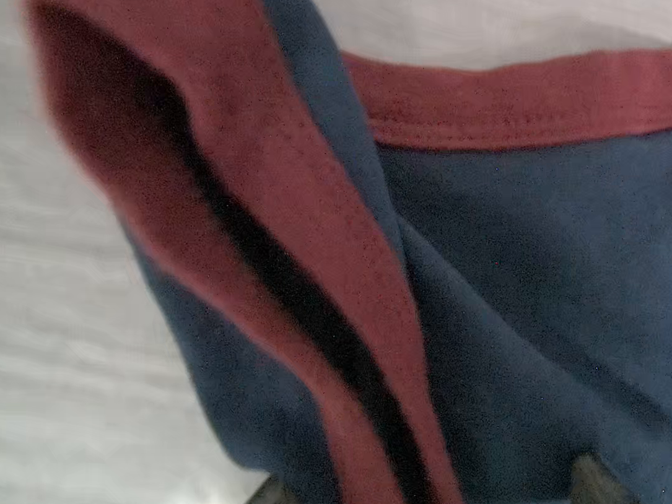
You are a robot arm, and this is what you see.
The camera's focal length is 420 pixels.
Report the depth value at the surface at <108, 404>. Report lengths in metres. Just the number.
0.109
Looking at this photo, would you say the surface at <622, 387> is nearer to the camera than the surface at <167, 421>? Answer yes or no.
yes
What's the 3D distance the surface at <68, 492> to the surface at <544, 213> (metres)? Just the number.
0.124
Quick one: depth of the surface at <502, 296> (metres)? Just the number.
0.089
More than 0.2 meters between the camera and the surface at <544, 213>? Answer yes or no.
no
Which one is closer up, the surface at <68, 492> or the surface at <516, 29>?
surface at <516, 29>
